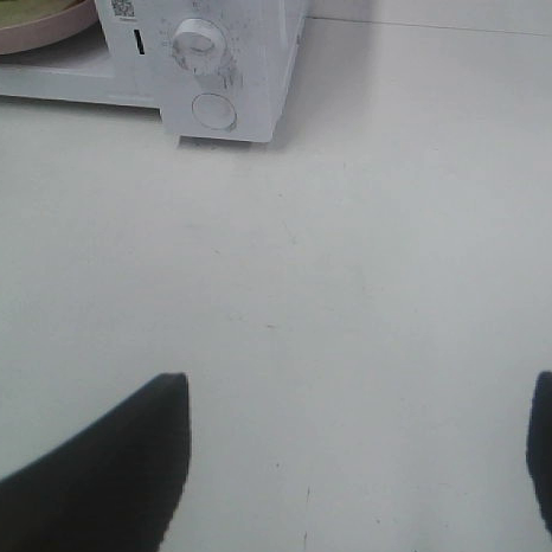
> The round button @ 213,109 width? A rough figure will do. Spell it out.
Thirty-five millimetres.
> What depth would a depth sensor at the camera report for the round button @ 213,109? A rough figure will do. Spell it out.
Four hundred ninety-two millimetres.
